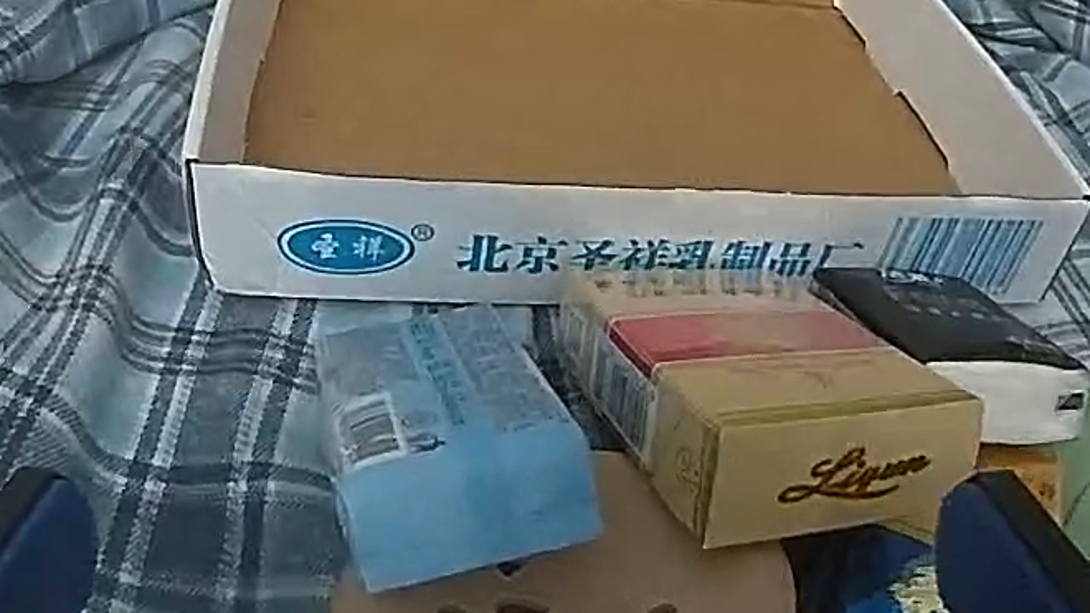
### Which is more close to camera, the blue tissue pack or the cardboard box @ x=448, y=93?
The blue tissue pack.

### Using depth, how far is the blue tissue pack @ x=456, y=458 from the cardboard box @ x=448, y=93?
18.8 cm.

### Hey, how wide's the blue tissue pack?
4.1 cm.

